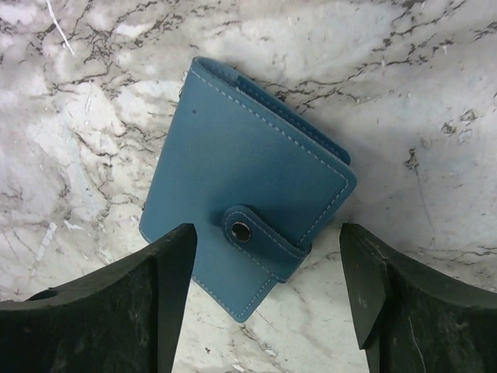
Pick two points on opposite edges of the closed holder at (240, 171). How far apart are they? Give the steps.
Actual size ≈ 7.7 cm
Opposite edges: (166, 140), (310, 250)
Size in pixels = √((310 − 166)² + (250 − 140)²) = 181 px
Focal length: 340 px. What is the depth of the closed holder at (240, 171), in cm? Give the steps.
Distance from the camera = focal length × actual size / size in pixels = 340 × 7.7 / 181 = 14.5 cm
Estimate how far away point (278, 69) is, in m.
0.133
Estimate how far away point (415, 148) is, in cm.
12.6
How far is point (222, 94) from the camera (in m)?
0.126
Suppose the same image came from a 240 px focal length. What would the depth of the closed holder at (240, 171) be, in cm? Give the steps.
Distance from the camera = focal length × actual size / size in pixels = 240 × 7.7 / 181 = 10.2 cm
